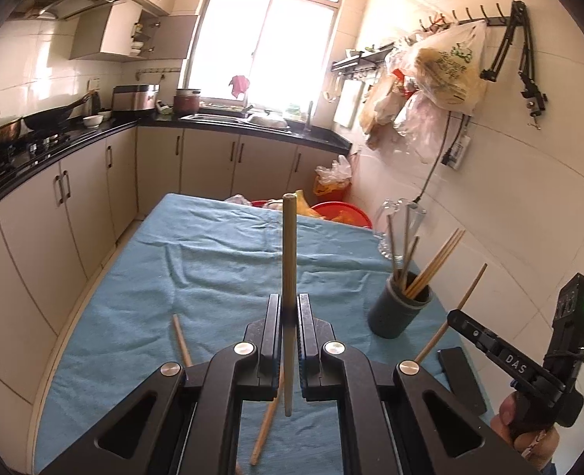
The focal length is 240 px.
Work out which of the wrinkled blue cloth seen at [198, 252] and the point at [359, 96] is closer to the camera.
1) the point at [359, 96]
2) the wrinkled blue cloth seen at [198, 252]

2

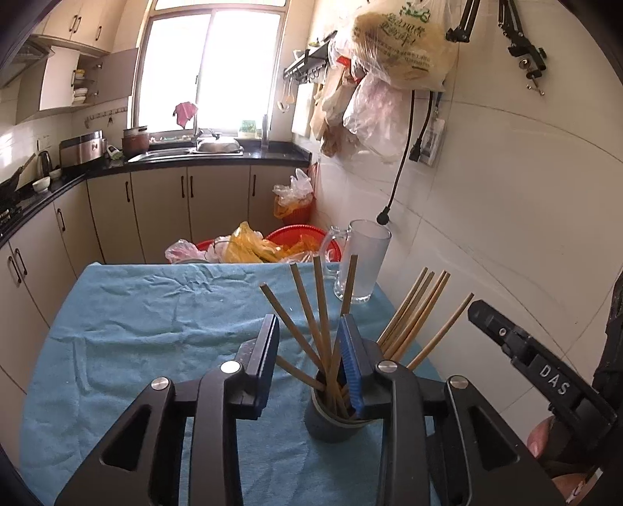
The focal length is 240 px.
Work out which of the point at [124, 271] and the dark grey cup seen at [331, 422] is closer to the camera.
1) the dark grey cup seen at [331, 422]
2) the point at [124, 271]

1

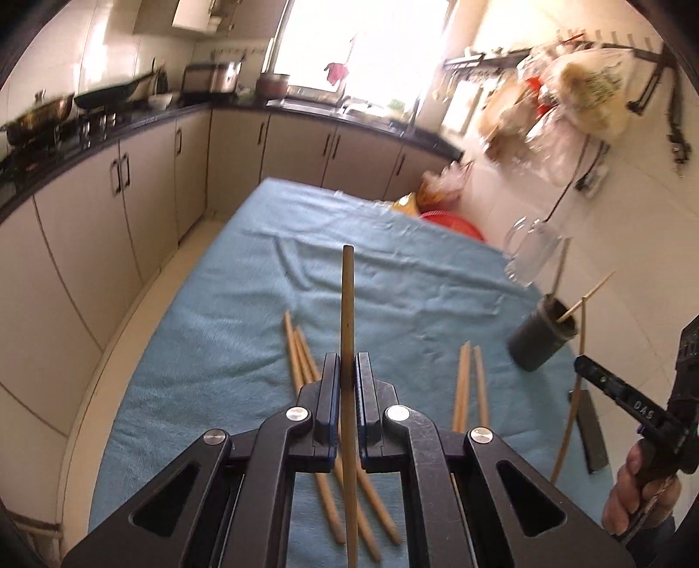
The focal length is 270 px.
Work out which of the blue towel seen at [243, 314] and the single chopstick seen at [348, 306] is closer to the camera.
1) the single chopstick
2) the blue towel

1

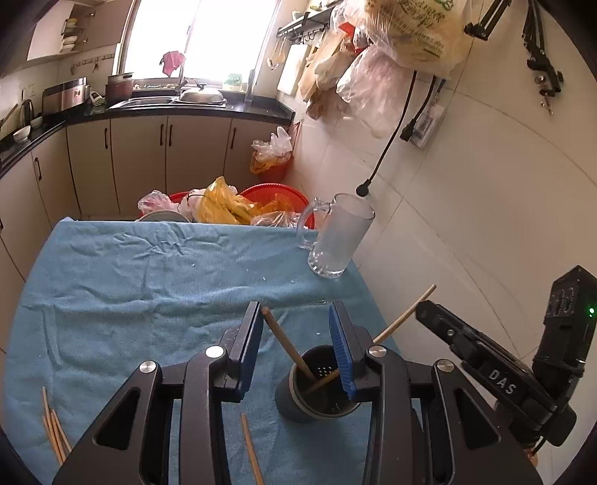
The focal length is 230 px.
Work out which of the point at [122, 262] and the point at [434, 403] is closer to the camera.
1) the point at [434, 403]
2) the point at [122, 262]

1

